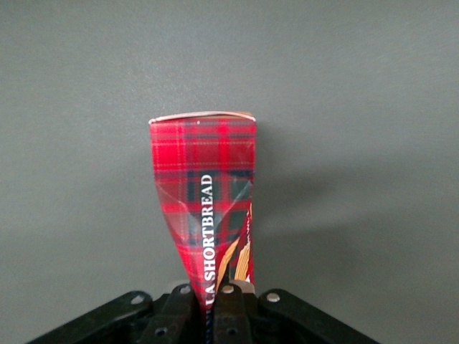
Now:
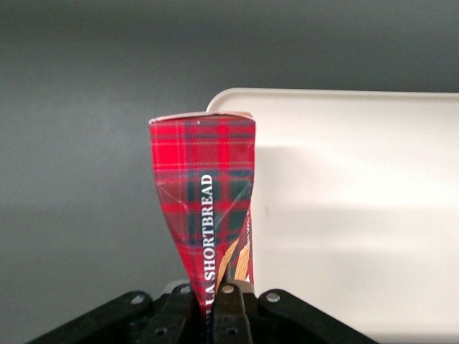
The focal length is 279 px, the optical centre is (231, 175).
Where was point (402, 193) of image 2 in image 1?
out of view
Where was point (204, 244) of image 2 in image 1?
moved
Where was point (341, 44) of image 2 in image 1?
out of view
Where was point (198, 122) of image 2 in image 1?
moved
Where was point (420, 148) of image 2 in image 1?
out of view
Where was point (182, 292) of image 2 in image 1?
on the gripper
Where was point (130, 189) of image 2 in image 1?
[421, 33]
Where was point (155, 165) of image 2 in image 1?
moved
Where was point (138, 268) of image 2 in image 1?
[444, 134]
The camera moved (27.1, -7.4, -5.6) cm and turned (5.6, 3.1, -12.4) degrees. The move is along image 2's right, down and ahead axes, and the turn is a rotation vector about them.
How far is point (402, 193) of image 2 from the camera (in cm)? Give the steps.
In image 1: out of view, so can't triangulate
Depth ~ 30.6 cm
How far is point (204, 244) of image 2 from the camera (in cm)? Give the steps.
In image 1: it moved, so can't triangulate
Depth ~ 11.4 cm
